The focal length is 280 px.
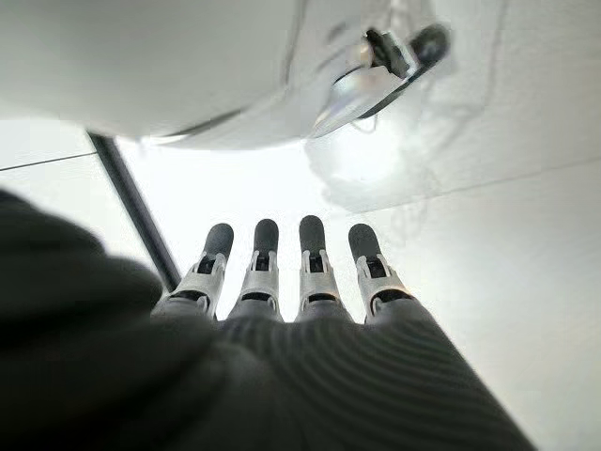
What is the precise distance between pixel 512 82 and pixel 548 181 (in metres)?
0.186

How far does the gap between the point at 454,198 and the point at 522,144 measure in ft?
0.418

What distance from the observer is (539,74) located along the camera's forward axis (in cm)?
39.3

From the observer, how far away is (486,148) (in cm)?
46.4

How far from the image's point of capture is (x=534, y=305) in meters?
0.548

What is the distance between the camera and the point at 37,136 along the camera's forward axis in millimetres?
466

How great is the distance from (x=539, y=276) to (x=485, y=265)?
0.297ft

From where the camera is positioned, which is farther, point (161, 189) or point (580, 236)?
point (161, 189)

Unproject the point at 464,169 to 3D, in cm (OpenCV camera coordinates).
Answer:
(32.9, -10.1, 48.9)

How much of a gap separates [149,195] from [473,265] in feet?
2.372

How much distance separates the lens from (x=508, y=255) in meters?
0.532

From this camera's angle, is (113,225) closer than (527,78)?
No

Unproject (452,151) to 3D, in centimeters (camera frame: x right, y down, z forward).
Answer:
(30.2, -13.0, 48.0)

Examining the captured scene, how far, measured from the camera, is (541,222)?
49.0 cm

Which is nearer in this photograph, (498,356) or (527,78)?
(527,78)

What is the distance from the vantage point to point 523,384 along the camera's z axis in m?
0.611

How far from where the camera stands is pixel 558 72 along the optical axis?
1.265ft

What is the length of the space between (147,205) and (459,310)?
73.4 centimetres

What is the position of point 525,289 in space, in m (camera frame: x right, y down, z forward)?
(0.489, 0.123, 0.544)

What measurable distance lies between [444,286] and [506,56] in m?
0.415

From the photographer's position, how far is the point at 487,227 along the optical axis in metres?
0.526
